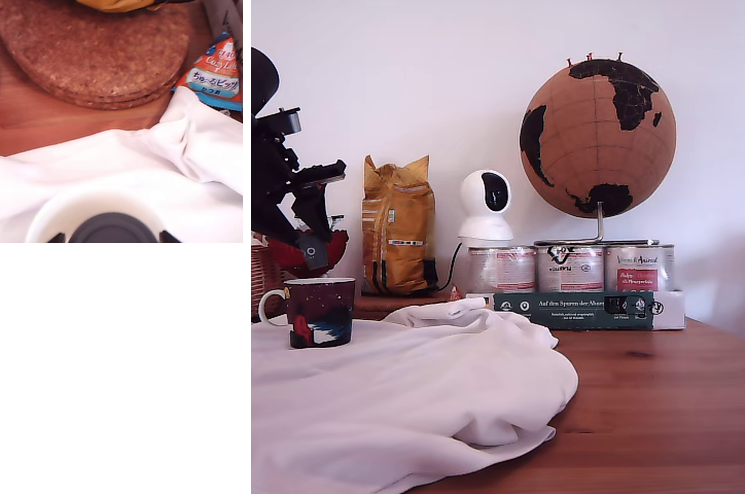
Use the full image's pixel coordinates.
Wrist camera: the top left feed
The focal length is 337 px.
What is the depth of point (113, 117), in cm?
31.1
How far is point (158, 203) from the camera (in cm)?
27.8
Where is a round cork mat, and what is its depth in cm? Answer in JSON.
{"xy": [91, 42], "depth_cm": 31.2}
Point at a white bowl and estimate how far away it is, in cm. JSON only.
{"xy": [52, 221], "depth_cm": 19.1}
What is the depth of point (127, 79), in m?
0.300
